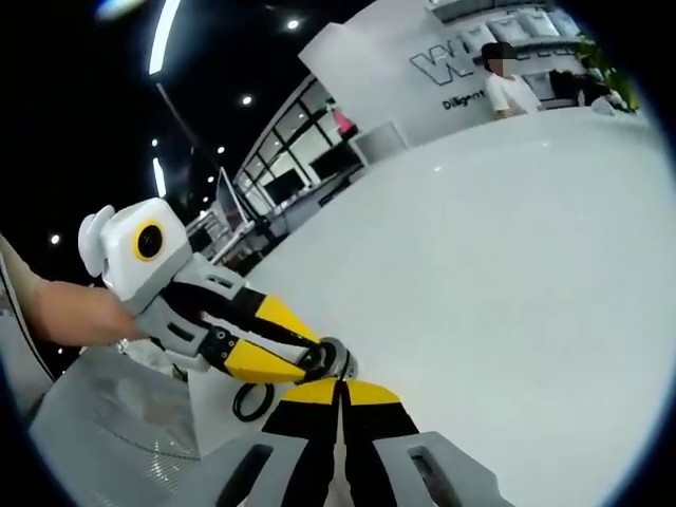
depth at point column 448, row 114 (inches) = 63.3
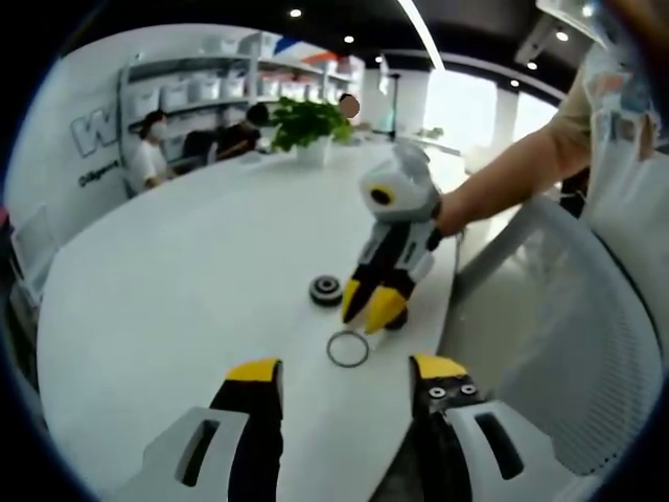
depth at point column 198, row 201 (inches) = 21.8
